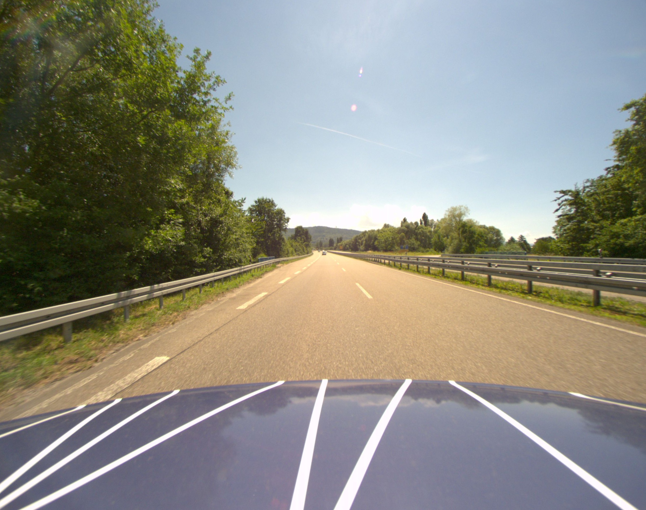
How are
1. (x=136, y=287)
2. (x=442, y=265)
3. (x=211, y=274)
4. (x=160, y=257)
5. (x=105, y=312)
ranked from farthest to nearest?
(x=442, y=265) > (x=211, y=274) > (x=160, y=257) > (x=136, y=287) > (x=105, y=312)

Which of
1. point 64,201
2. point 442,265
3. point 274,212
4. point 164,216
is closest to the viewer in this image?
point 64,201

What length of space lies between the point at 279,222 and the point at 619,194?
137 ft

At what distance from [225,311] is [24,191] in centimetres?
490

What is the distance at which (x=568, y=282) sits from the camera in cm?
647

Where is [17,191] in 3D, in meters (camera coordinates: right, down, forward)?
(-6.27, -1.31, 5.15)

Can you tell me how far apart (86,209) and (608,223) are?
33534 mm

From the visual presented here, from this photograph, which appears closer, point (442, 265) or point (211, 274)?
point (211, 274)

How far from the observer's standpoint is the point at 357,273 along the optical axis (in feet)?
57.5

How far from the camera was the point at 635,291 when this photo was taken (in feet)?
16.6

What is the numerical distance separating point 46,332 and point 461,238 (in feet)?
192

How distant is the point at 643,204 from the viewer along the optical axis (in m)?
17.6

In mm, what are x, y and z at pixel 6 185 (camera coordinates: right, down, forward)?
(-7428, -1624, 5886)

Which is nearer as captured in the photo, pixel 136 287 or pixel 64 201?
pixel 64 201

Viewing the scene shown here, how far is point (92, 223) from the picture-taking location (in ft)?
19.3

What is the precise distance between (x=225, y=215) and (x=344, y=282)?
749 centimetres

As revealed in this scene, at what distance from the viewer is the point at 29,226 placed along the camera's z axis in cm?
485

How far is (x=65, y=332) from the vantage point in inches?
159

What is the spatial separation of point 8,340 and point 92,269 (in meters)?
3.79

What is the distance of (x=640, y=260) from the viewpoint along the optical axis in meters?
15.8

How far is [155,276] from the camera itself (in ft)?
33.0

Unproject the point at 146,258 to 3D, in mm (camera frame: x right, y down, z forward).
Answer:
(-5584, 100, 7878)
